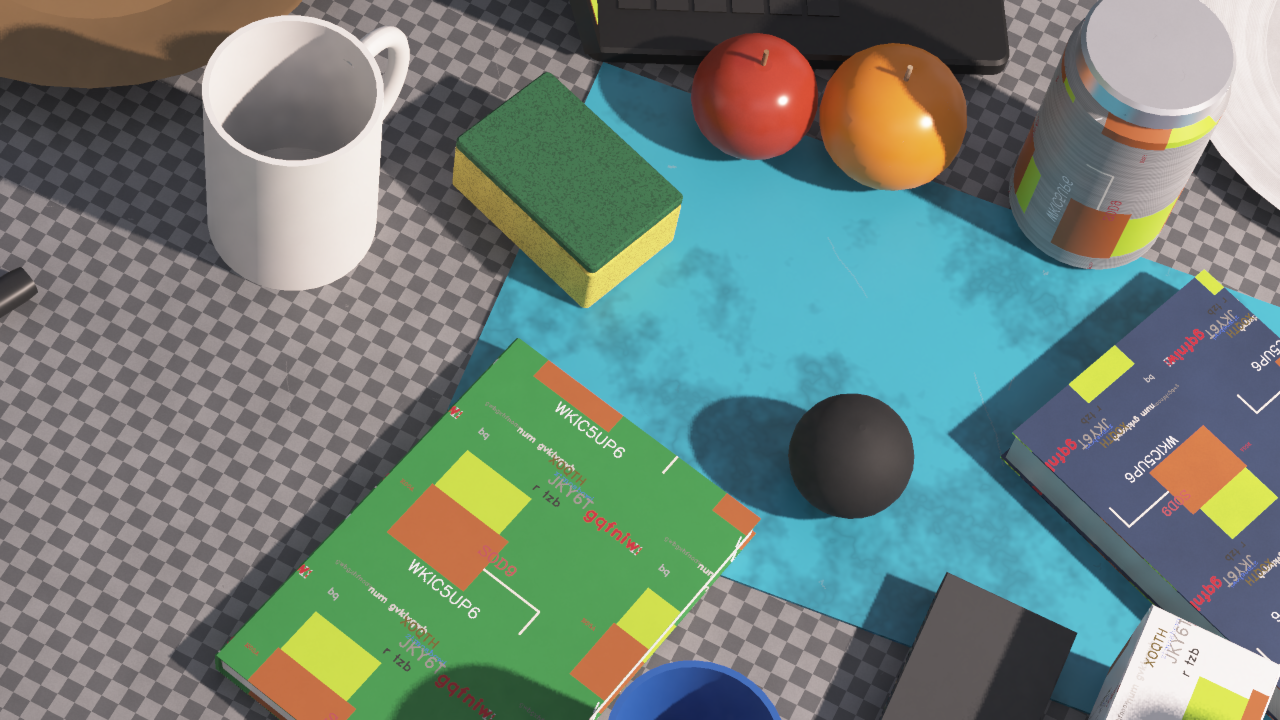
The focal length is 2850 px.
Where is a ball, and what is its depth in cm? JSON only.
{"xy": [851, 456], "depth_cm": 125.9}
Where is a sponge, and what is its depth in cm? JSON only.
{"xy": [566, 189], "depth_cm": 132.4}
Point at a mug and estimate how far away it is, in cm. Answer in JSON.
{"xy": [289, 116], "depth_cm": 133.8}
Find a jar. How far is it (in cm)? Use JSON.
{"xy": [1121, 129], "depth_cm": 127.6}
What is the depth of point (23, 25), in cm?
137.3
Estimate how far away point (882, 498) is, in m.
1.270
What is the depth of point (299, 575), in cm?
124.3
